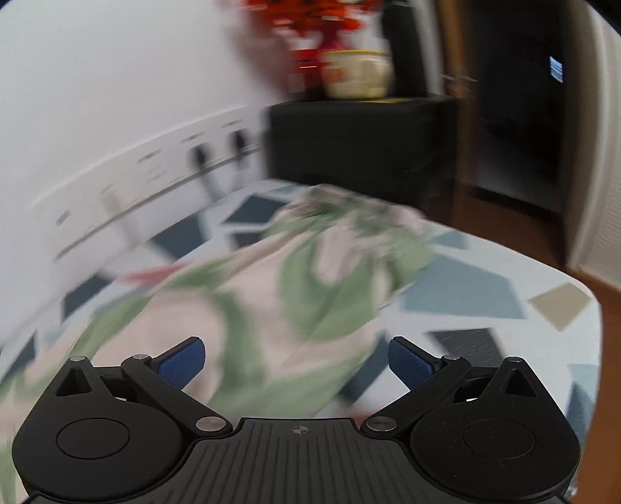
Of the surface at <328, 76> and the surface at <491, 225>, which is a longer way from the camera?
Options: the surface at <328, 76> | the surface at <491, 225>
Answer: the surface at <491, 225>
From the camera, how far is the surface at <471, 212>?
Options: 885 mm | 1567 mm | 500 mm | 2774 mm
Answer: 1567 mm
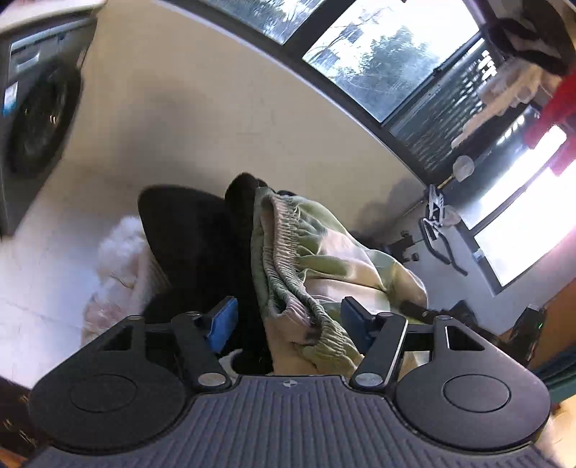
Of the surface at <120, 182> and the surface at <347, 165>, which is a longer way from the camera?
Options: the surface at <347, 165> | the surface at <120, 182>
Answer: the surface at <347, 165>
From the camera, how far is the surface at <448, 133>?
Options: 2592 mm | 938 mm | 1559 mm | 4307 mm
Answer: 1559 mm
